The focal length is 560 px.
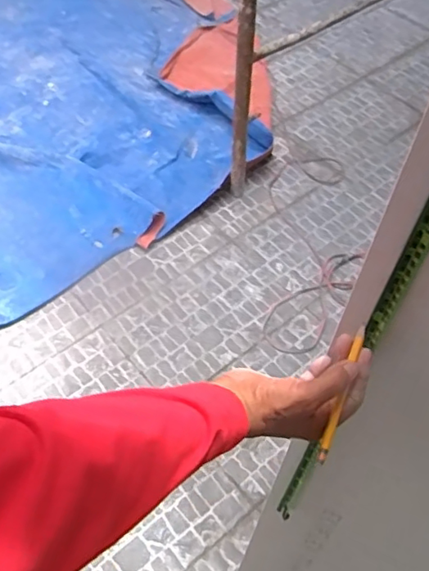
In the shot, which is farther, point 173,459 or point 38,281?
point 38,281

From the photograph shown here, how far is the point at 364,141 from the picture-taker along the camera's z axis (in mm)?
2012

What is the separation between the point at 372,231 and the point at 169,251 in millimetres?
627

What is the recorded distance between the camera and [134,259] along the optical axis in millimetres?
1653

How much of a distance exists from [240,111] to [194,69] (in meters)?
0.78

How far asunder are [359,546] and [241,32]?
1185mm

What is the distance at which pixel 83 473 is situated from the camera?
350 mm

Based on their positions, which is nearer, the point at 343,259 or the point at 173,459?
the point at 173,459

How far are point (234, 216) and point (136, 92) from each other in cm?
77.9

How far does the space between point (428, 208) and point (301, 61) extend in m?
2.13

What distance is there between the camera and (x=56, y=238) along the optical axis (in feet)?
5.53

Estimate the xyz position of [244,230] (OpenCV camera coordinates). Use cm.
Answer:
(9.3, -17.1, 174.5)

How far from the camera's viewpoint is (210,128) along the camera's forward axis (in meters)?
2.06

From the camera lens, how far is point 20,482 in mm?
323

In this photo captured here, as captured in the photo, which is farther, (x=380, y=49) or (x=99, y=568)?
(x=380, y=49)

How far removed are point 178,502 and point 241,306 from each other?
565mm

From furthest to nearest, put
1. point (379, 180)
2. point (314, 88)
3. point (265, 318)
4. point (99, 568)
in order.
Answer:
point (314, 88) → point (379, 180) → point (265, 318) → point (99, 568)

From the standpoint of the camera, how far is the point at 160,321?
4.956 feet

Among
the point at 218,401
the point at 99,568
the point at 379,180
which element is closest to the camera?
the point at 218,401

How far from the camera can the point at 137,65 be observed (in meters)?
2.34

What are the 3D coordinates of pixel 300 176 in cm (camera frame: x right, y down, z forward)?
(28.7, -36.6, 189.5)

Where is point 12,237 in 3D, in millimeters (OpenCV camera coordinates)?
(-601, -142, 1676)

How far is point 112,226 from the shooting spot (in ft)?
5.61
